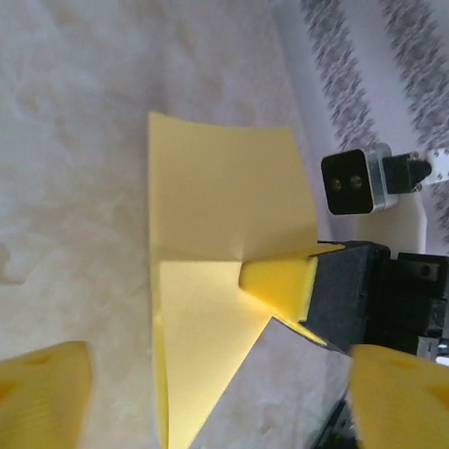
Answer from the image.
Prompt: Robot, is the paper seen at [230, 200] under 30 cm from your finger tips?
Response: yes

